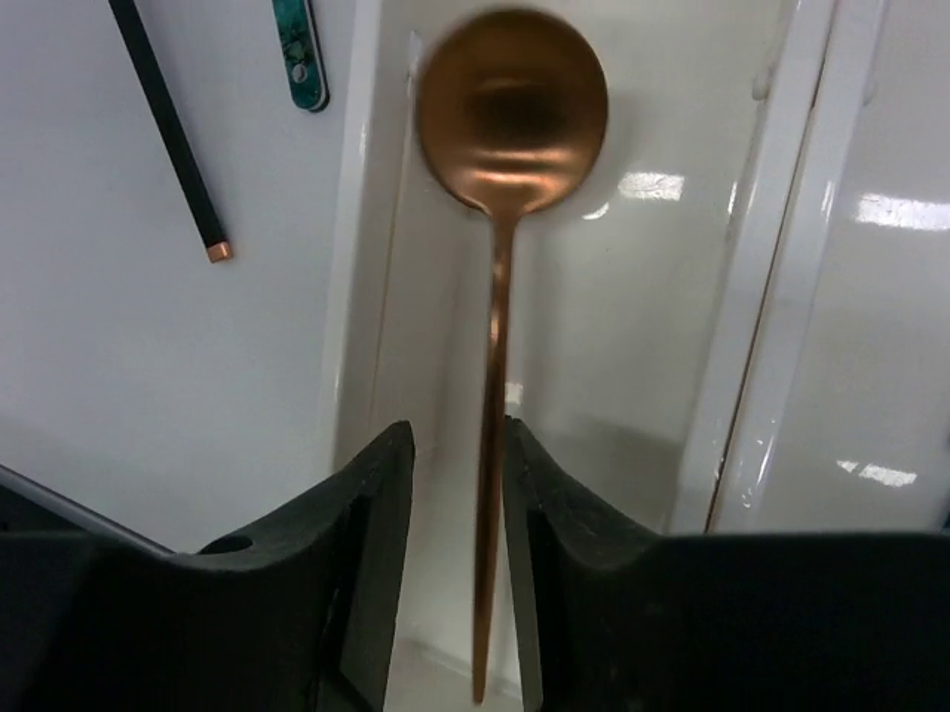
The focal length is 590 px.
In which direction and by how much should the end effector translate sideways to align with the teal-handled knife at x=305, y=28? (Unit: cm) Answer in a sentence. The left/right displacement of the teal-handled knife at x=305, y=28 relative to the tool tip is 5.5 cm left.
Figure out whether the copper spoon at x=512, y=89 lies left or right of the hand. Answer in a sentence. Relative to the end effector, the copper spoon at x=512, y=89 falls on the right.
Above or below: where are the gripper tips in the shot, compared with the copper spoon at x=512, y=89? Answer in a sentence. The gripper tips appear below the copper spoon at x=512, y=89 in the shot.
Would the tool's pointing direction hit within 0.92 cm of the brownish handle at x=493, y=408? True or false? false
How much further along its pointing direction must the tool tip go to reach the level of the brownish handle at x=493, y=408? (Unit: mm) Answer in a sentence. Counting only the direction the gripper points, the brownish handle at x=493, y=408 is ahead of the jaw tips by 20 mm.
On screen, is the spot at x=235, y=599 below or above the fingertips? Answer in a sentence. The spot at x=235, y=599 appears below the fingertips in the camera image.
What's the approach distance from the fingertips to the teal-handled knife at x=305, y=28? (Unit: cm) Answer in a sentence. Looking down the gripper's axis, the fingertips are behind the teal-handled knife at x=305, y=28 by 13.9 cm.
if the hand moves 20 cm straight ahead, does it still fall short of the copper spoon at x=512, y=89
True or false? false
